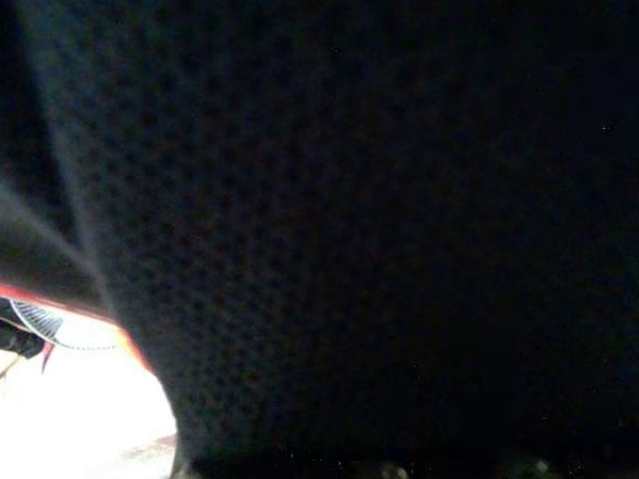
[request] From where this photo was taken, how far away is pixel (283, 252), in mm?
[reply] 61
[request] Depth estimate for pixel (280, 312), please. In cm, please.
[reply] 6.4
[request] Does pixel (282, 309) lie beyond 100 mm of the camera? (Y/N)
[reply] N
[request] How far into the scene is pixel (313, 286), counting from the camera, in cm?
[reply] 6.2
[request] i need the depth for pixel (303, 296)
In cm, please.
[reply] 6.3
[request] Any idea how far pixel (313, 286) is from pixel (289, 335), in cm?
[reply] 0.9
